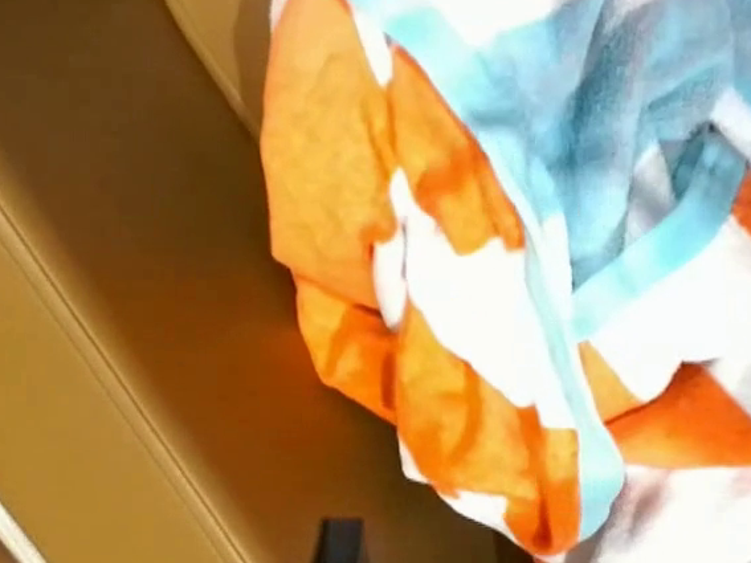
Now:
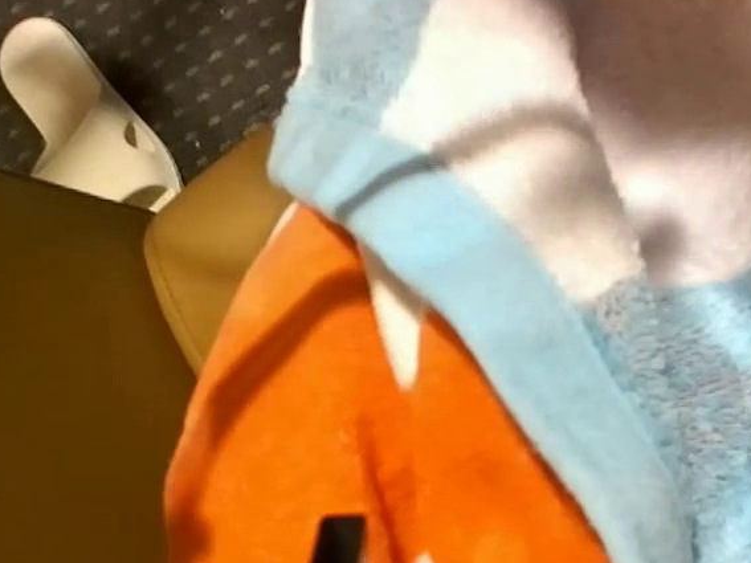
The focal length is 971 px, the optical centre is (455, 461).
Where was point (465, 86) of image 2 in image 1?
out of view
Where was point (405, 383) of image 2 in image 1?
[383, 83]
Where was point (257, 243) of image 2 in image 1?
out of view
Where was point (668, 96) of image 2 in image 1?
out of view
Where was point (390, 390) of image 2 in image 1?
[374, 87]
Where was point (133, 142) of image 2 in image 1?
out of view
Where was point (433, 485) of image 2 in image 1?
[404, 138]
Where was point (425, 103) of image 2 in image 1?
out of view
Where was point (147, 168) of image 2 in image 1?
out of view
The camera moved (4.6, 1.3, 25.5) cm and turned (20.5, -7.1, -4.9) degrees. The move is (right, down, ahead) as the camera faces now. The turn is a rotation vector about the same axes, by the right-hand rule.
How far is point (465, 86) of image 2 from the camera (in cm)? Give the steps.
Same point in image 1: out of view, so can't triangulate
Estimated depth ≈ 22.9 cm
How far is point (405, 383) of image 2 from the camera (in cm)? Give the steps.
Same point in image 1: (383, 83)
Lens distortion: small
Without the rotation = (383, 83) rotated by (-20.5, 7.1, 4.9) degrees = (521, 449)
Shift in x = 521 - 405 = 116 px
Pixels from centre = 521 - 455 = 66 px
Depth = (focal length * move right - pixels from centre * move ahead) / shift = (971 * 4.6 - 66 * 25.5) / 116 = (4466.6 - 1683) / 116 = 2783.6 / 116 = 24.0 cm
